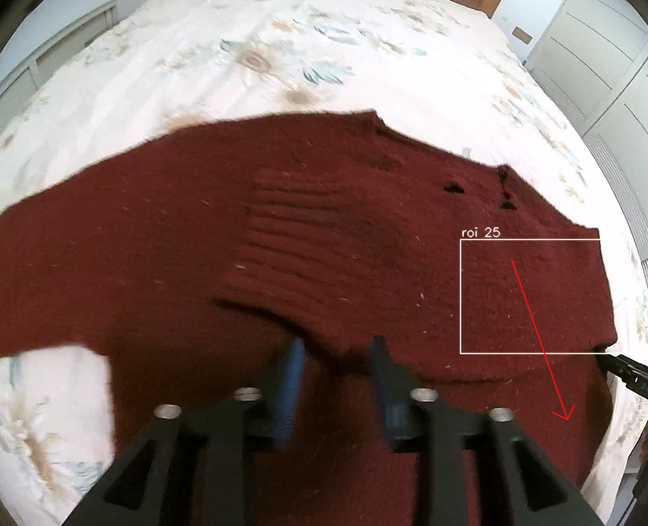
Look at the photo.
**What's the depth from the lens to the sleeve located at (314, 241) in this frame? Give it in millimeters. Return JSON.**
{"answer_mm": 168}

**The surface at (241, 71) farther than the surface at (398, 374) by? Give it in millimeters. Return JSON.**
{"answer_mm": 174}

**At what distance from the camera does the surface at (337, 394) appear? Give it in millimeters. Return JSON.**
{"answer_mm": 141}

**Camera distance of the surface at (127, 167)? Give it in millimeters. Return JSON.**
{"answer_mm": 179}

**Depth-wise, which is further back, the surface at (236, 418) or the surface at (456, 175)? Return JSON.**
{"answer": "surface at (456, 175)"}

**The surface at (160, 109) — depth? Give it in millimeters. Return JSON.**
{"answer_mm": 219}

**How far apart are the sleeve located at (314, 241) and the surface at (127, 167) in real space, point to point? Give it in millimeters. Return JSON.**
{"answer_mm": 184}

